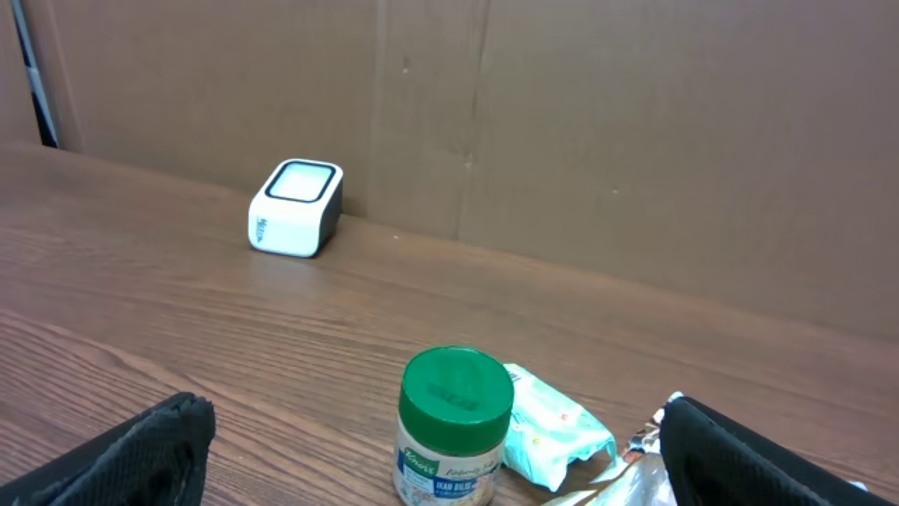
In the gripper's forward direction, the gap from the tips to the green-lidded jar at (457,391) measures 12 centimetres.
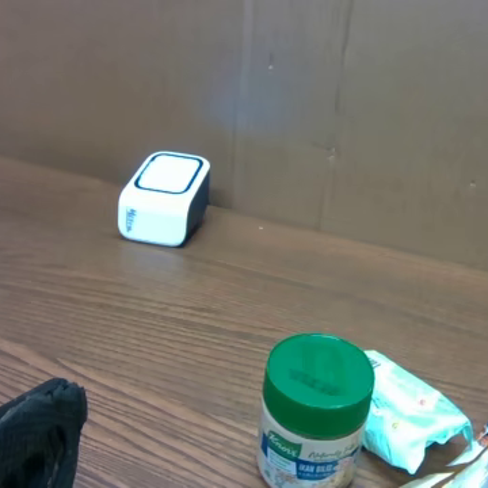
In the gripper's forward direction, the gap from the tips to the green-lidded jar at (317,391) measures 11 centimetres.
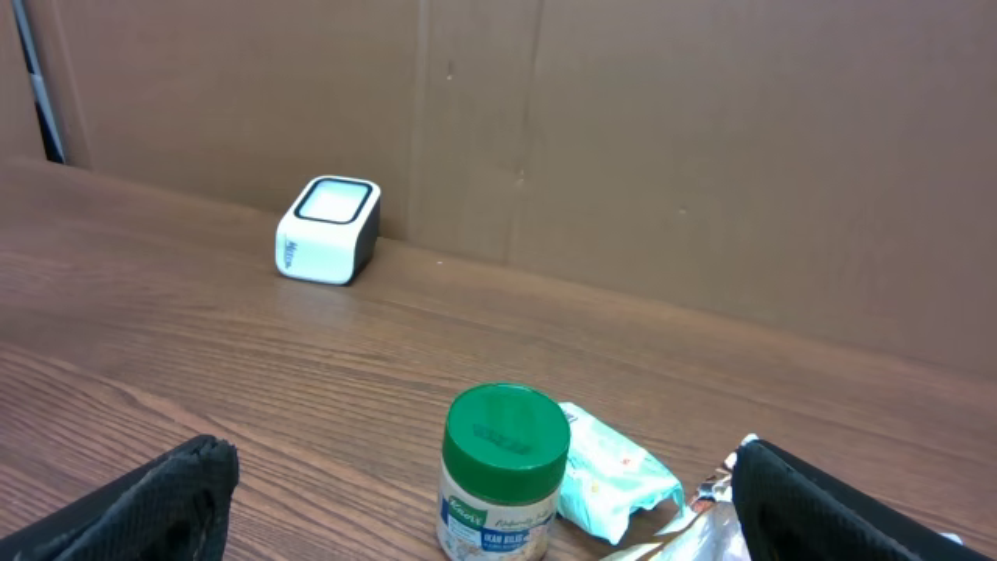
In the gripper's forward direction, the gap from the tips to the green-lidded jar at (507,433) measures 12 centimetres.
